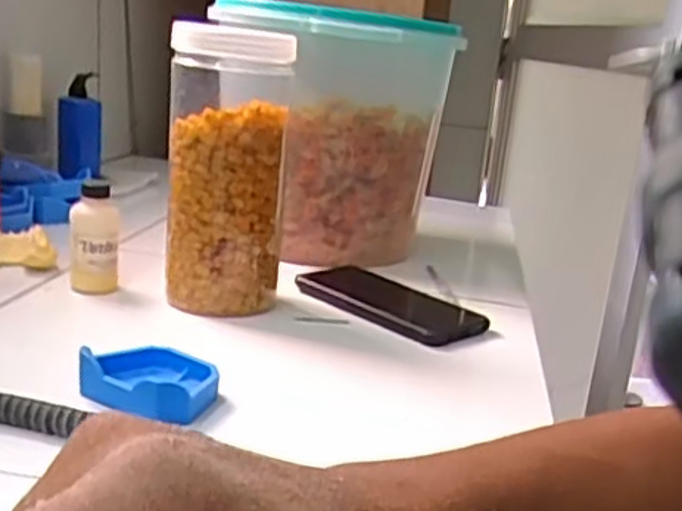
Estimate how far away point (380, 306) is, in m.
0.701
